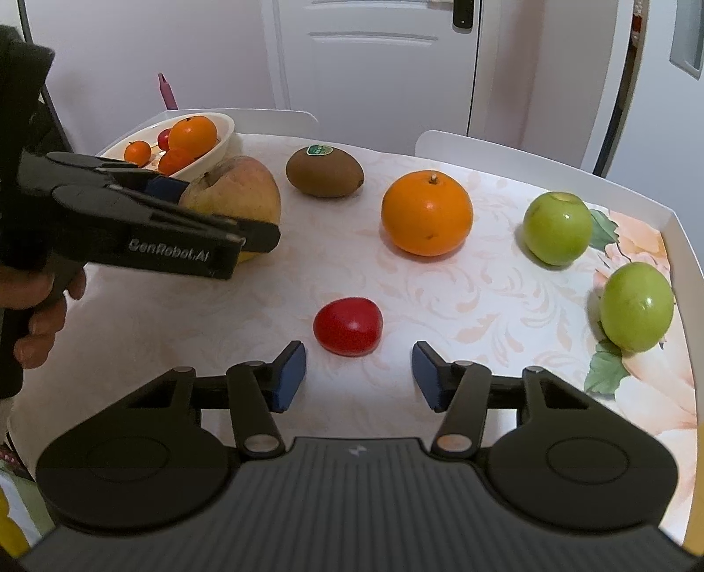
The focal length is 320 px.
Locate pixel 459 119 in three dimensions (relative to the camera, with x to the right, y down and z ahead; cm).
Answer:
(37.2, -54.7, 105.2)

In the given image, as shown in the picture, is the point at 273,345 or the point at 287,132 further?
the point at 287,132

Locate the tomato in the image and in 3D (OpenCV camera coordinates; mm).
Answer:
[347, 325], at (-4, 27, 158)

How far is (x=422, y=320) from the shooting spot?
0.604 ft

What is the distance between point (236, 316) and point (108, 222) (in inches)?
4.40

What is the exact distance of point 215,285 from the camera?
20.5 cm

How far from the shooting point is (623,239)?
0.224 metres

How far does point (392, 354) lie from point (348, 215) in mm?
121

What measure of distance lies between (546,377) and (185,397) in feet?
0.318

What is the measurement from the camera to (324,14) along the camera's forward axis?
0.933 metres

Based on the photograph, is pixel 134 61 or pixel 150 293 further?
pixel 134 61

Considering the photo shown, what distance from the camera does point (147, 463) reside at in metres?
0.044

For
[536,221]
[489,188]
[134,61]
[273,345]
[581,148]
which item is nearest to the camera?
[273,345]

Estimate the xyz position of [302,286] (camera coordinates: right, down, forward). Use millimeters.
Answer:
(-33, 10, 204)

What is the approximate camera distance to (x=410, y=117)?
113.2cm

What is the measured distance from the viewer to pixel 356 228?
0.240m

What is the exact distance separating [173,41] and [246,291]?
1010mm

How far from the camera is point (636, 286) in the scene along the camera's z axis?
0.139 m
